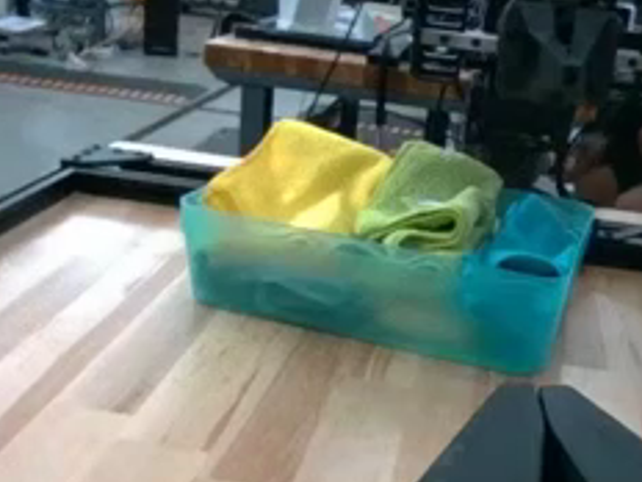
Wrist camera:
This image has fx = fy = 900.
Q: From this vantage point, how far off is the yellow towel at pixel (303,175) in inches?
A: Depth: 26.0 inches.
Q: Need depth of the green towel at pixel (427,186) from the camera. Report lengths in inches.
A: Estimated at 24.8 inches.
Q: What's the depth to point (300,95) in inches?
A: Depth: 79.8 inches.
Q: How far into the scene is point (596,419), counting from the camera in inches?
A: I'd say 3.5 inches.
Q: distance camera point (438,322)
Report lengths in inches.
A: About 21.6 inches from the camera.
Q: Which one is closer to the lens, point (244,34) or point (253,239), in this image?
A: Point (253,239) is nearer.
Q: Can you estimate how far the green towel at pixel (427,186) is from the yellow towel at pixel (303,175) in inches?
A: The distance is about 3.6 inches.
